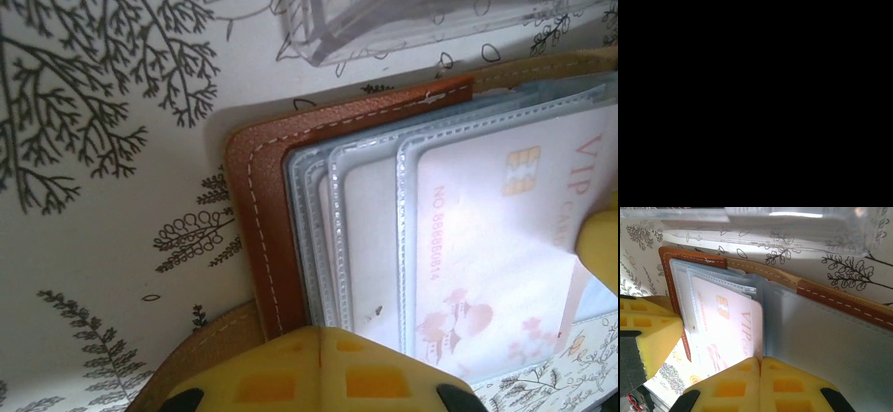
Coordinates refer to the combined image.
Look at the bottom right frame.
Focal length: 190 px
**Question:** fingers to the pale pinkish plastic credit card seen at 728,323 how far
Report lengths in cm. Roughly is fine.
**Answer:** 3 cm

